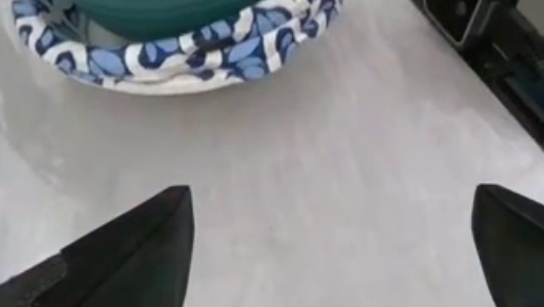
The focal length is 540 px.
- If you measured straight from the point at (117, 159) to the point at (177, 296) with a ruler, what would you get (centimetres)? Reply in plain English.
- ~19.9cm
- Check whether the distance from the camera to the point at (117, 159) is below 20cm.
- Nope
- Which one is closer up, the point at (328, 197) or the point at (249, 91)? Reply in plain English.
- The point at (328, 197) is nearer.
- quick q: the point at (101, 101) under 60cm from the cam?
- Yep
